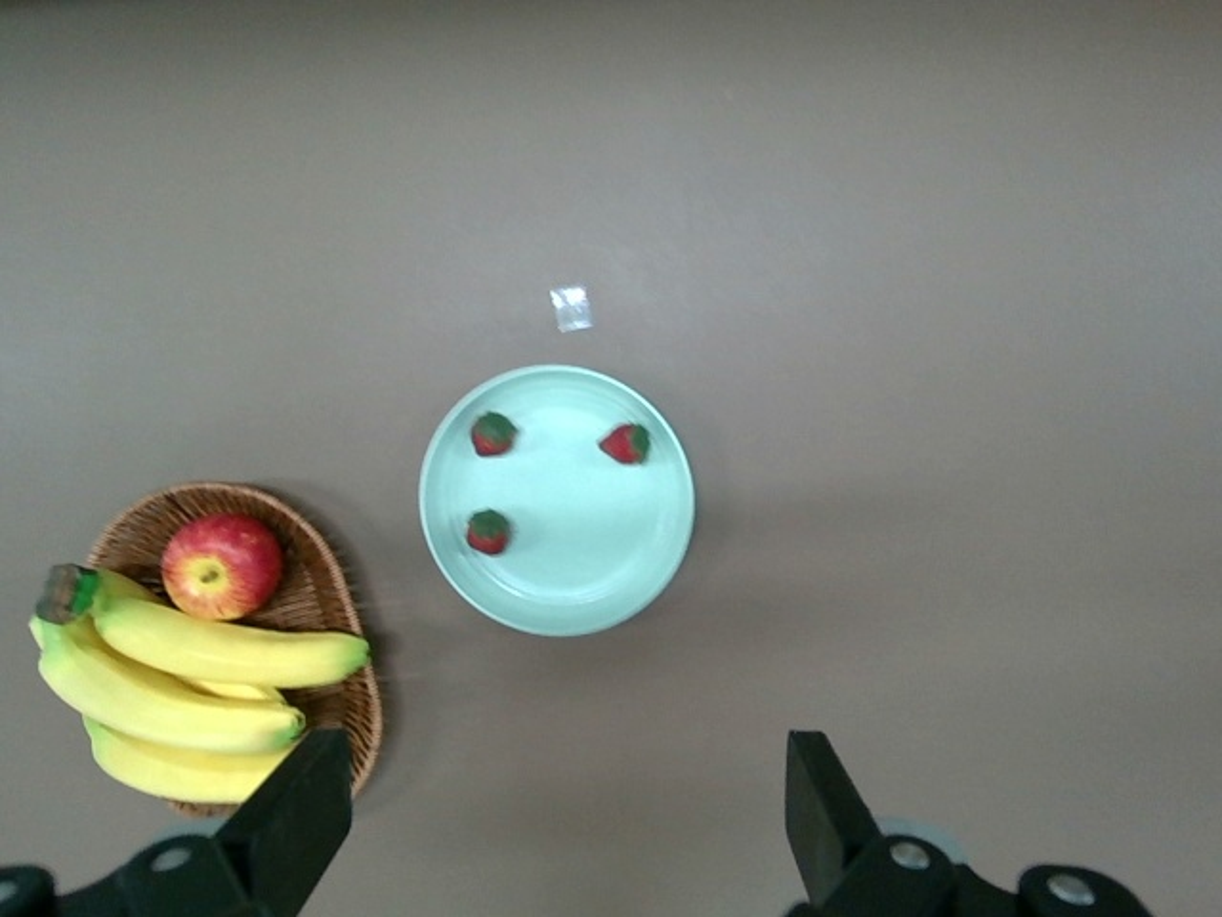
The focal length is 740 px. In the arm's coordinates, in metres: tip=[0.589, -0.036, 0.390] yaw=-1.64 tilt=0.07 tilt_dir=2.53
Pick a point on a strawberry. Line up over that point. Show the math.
Strawberry: at (625, 444)
Going straight down, the gripper lands at: (623, 471)
Offset right in the picture ≈ 0.002 m
Offset up in the picture ≈ 0.023 m
Picture right, in the arm's axes = (cos(yaw), sin(yaw)) = (cos(-1.64), sin(-1.64)) = (-0.069, -0.998)
Picture up, in the arm's axes = (-sin(yaw), cos(yaw)) = (0.998, -0.069)
Move = offset right * picture right + offset up * picture up = 0.002 * (-0.069, -0.998) + 0.023 * (0.998, -0.069) = (0.023, -0.004) m
Goal = tip + move = (0.589, -0.036) + (0.023, -0.004) = (0.612, -0.040) m
Length of the move = sqrt(0.023^2 + (-0.004)^2) = 0.023 m
Lined up to begin with (within 0.02 m)? 0.023 >= 0.02, so no
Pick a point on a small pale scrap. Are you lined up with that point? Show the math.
Small pale scrap: at (569, 300)
Going straight down, the gripper lands at: (623, 471)
Offset right in the picture ≈ -0.037 m
Offset up in the picture ≈ 0.126 m
Picture right, in the arm's axes = (cos(yaw), sin(yaw)) = (cos(-1.64), sin(-1.64)) = (-0.069, -0.998)
Picture up, in the arm's axes = (-sin(yaw), cos(yaw)) = (0.998, -0.069)
Move = offset right * picture right + offset up * picture up = -0.037 * (-0.069, -0.998) + 0.126 * (0.998, -0.069) = (0.128, 0.028) m
Goal = tip + move = (0.589, -0.036) + (0.128, 0.028) = (0.717, -0.008) m
Length of the move = sqrt(0.128^2 + 0.028^2) = 0.131 m
Lined up (within 0.02 m)? 0.131 >= 0.02, so no
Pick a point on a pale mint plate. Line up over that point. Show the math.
Pale mint plate: at (596, 549)
Going straight down, the gripper lands at: (623, 471)
Offset right in the picture ≈ -0.021 m
Offset up in the picture ≈ -0.059 m
Picture right, in the arm's axes = (cos(yaw), sin(yaw)) = (cos(-1.64), sin(-1.64)) = (-0.069, -0.998)
Picture up, in the arm's axes = (-sin(yaw), cos(yaw)) = (0.998, -0.069)
Move = offset right * picture right + offset up * picture up = -0.021 * (-0.069, -0.998) + (-0.059) * (0.998, -0.069) = (-0.057, 0.025) m
Goal = tip + move = (0.589, -0.036) + (-0.057, 0.025) = (0.532, -0.011) m
Length of the move = sqrt((-0.057)^2 + 0.025^2) = 0.062 m
Lined up to begin with (within 0.02 m)? 0.062 >= 0.02, so no
